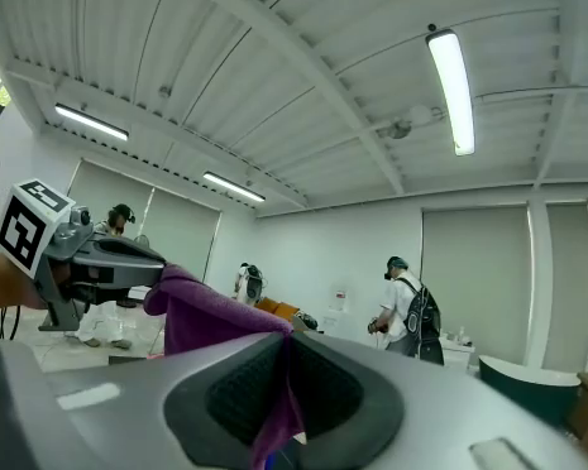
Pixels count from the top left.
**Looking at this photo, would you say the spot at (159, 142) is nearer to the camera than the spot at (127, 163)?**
yep

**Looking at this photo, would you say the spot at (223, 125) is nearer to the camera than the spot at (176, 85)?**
nope

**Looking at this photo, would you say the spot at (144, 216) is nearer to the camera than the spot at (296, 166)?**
nope

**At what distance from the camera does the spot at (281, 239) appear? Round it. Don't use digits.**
four hundred fifty-nine centimetres

